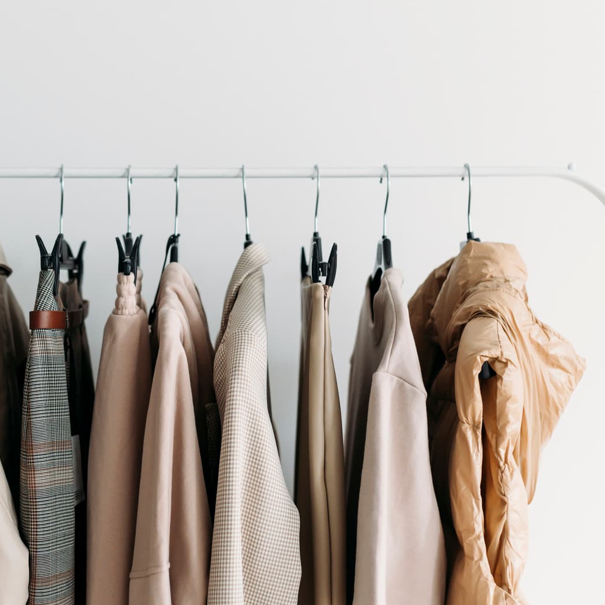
Question: Is it more than 7.8 feet from the camera to the beige garment sleeve at (398, 520)?
[A] No
[B] Yes
Answer: [A]

Question: Given pixel (550, 22) and the rack top bar at (212, 169), return the one closer to the camera.
[A] the rack top bar at (212, 169)
[B] pixel (550, 22)
Answer: [A]

Question: Distance of the rack top bar at (212, 169) relative to the beige garment sleeve at (398, 520)?
[A] 2.7 feet
[B] 1.5 feet
Answer: [B]

Question: What's the depth to pixel (54, 115)?
[A] 2.5 feet
[B] 1.3 feet
[C] 4.7 feet
Answer: [C]

